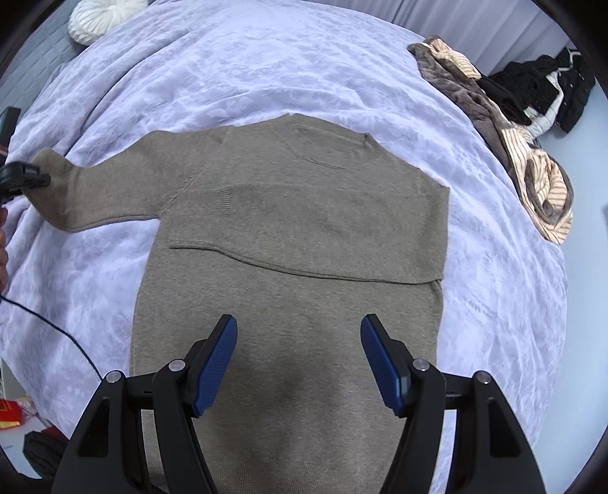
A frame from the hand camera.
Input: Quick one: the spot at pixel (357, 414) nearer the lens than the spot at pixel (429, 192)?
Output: yes
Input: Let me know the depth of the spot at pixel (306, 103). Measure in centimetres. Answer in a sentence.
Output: The camera is separated from the spot at pixel (306, 103) by 34.1 centimetres.
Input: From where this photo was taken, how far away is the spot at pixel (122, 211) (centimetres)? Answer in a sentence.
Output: From the lens, the spot at pixel (122, 211) is about 25.9 centimetres away.
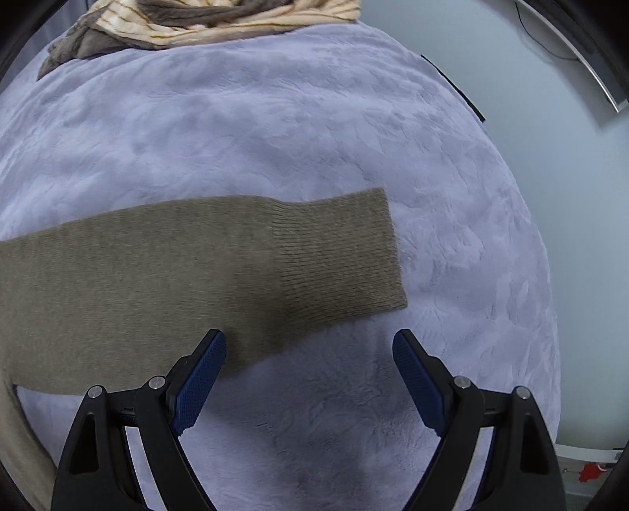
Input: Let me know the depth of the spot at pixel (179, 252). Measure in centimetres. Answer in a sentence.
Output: The camera is separated from the spot at pixel (179, 252) by 12.4 centimetres.
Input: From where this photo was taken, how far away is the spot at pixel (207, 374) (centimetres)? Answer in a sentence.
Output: From the lens, the spot at pixel (207, 374) is about 9.0 centimetres away.
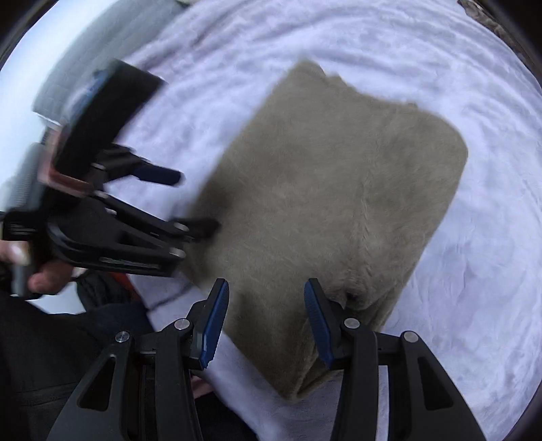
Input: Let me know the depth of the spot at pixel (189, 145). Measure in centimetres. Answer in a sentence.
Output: The camera is separated from the spot at pixel (189, 145) by 28.2 centimetres.
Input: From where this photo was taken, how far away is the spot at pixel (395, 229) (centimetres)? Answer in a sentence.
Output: From the lens, the spot at pixel (395, 229) is about 13.2 centimetres away.
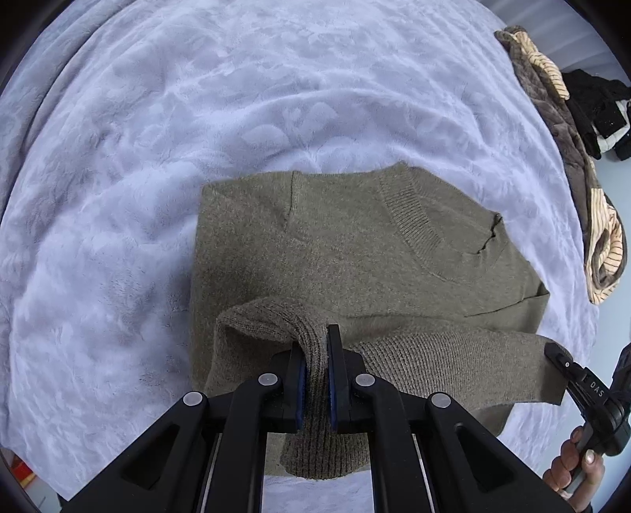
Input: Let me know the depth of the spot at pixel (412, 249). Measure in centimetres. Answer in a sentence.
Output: The camera is separated from the spot at pixel (412, 249) by 21.4 centimetres.
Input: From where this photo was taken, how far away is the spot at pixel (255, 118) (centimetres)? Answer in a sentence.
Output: From the lens, the spot at pixel (255, 118) is about 19.3 centimetres away.
